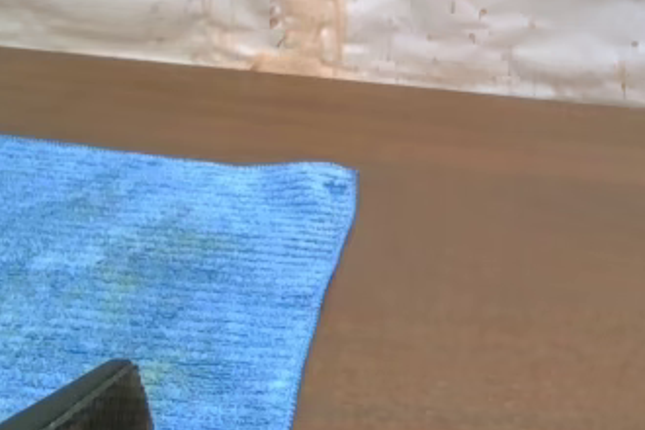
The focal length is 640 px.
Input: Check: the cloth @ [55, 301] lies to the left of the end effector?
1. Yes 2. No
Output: 1
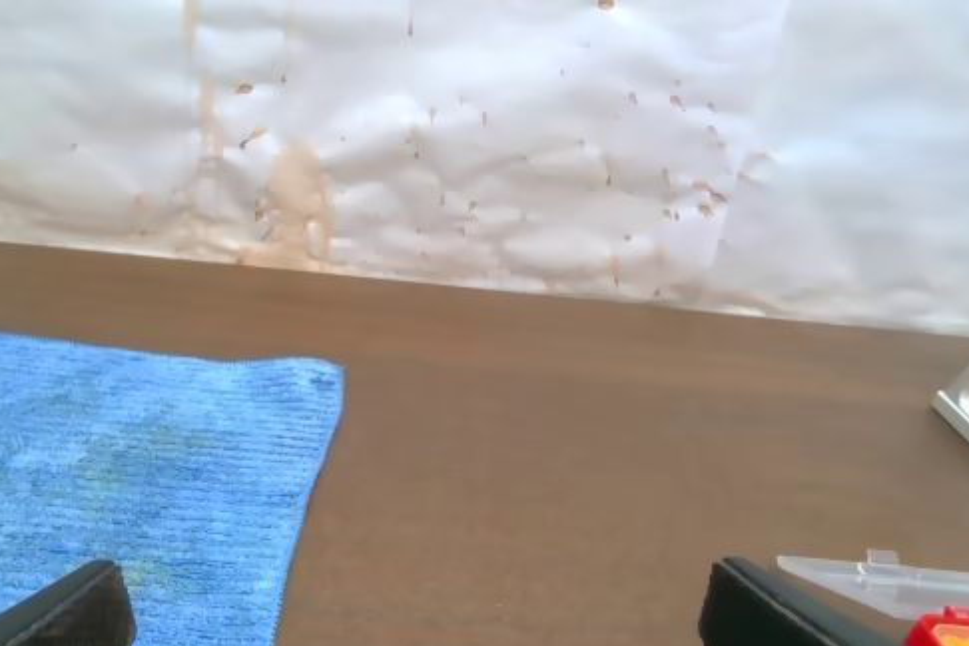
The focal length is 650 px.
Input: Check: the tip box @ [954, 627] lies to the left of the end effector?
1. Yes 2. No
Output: 2
